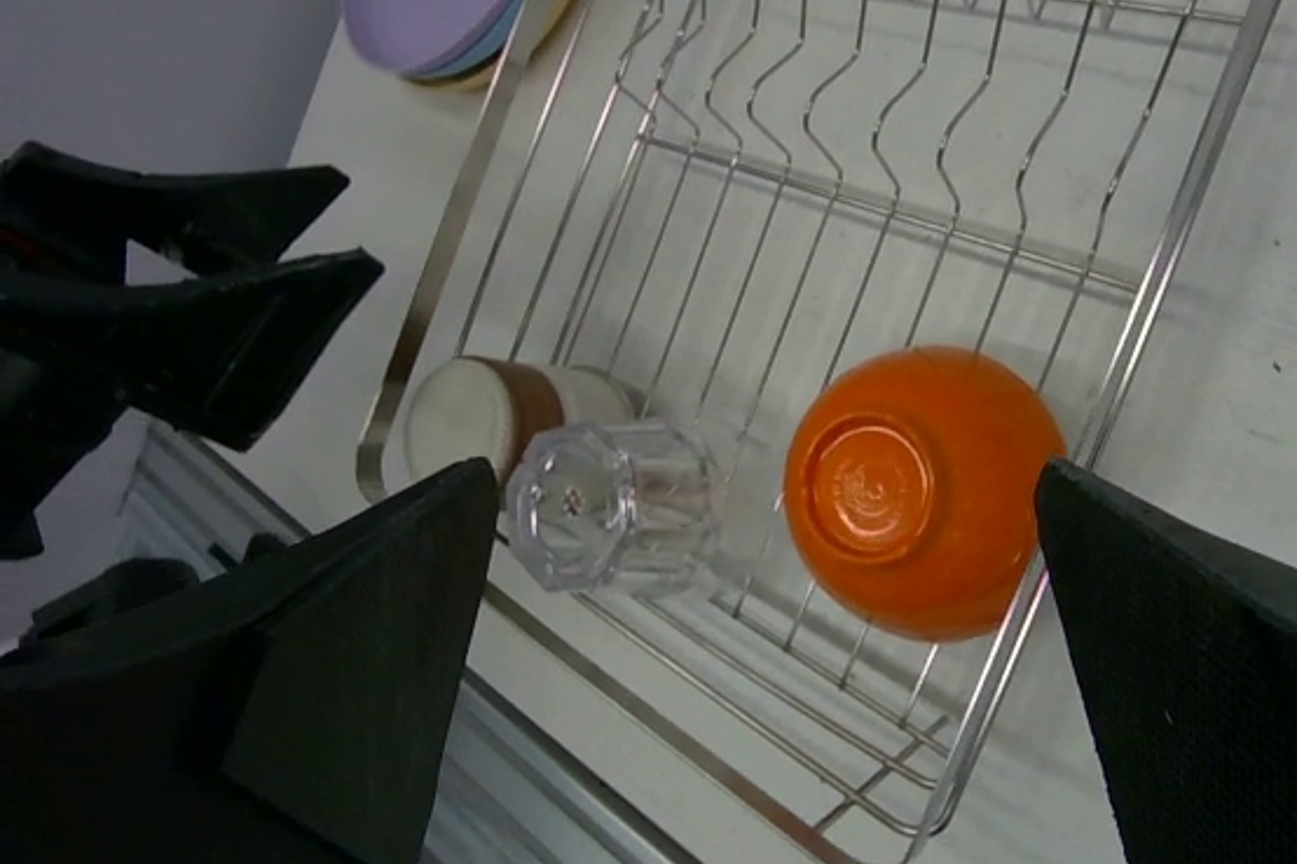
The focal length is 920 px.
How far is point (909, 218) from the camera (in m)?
0.41
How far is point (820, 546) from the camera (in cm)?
33.5
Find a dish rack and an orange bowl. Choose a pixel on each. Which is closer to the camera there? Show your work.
Dish rack: at (907, 59), depth ~ 43.6 cm
Orange bowl: at (918, 457), depth ~ 31.6 cm
Compare the depths: 31.6 < 43.6
Answer: orange bowl
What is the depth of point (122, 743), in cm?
6.3
